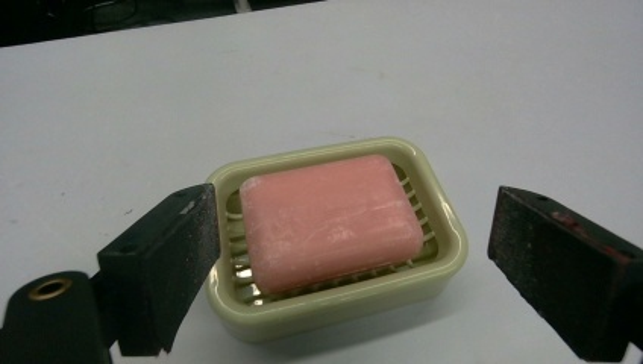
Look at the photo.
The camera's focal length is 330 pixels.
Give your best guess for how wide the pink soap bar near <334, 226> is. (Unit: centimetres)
~5.1 centimetres

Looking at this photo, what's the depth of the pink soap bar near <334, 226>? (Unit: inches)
~5.6 inches

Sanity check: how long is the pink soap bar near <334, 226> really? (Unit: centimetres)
~7.4 centimetres

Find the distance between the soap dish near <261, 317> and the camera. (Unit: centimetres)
~13.3 centimetres

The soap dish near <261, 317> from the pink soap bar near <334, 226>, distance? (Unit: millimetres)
~48 millimetres

